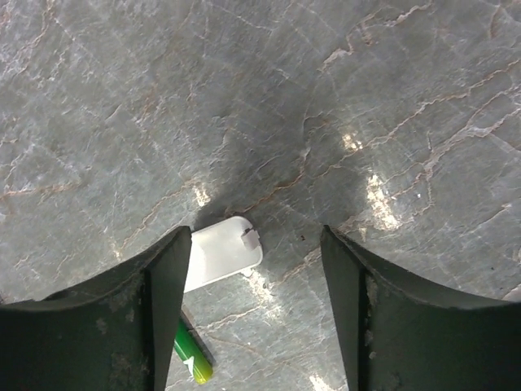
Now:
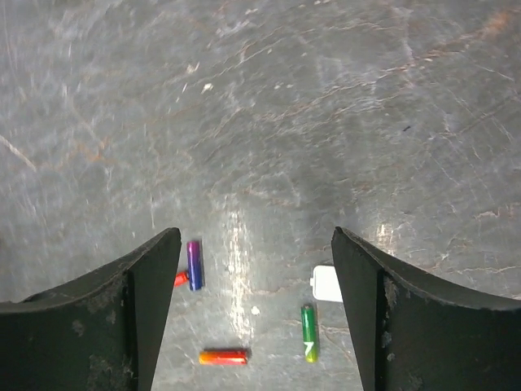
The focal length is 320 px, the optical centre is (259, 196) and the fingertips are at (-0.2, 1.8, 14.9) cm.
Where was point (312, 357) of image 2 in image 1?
[202, 375]
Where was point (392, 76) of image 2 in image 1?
out of view
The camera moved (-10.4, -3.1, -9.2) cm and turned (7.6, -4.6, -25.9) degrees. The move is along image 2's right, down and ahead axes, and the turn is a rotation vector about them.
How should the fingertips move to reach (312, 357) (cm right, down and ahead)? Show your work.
Same point in image 1: (202, 375)
Lens distortion: small
Without the rotation = (202, 375) rotated by (-7.6, 4.6, 25.9) degrees = (138, 388)
Shift in x = 138 − 312 = -174 px
Pixels from centre = 138 − 259 = -121 px
Depth = (focal length × move right − pixels from centre × move ahead) ÷ shift = (320 × (-10.4) − (-121) × (-9.2)) ÷ (-174) = (-3328 − 1113.2) ÷ (-174) = -4441.2 ÷ (-174) = 25.5 cm
Right of the camera ≈ 4.3 cm
Down from the camera ≈ 13.0 cm
Offset = (right, down, depth) − fingertips = (4.3, 13.0, 25.5) − (-0.2, 1.8, 14.9) = (4.5, 11.2, 10.6) cm
If I closed now, would that point be between the fingertips? no
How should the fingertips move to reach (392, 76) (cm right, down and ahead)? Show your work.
Same point in image 1: out of view, so can't triangulate
Depth ≈ 25.1 cm
Right of the camera ≈ 10.6 cm
Down from the camera ≈ -9.5 cm
Offset = (right, down, depth) − fingertips = (10.6, -9.5, 25.1) − (-0.2, 1.8, 14.9) = (10.8, -11.3, 10.2) cm
If I closed now, would that point be between the fingertips? no
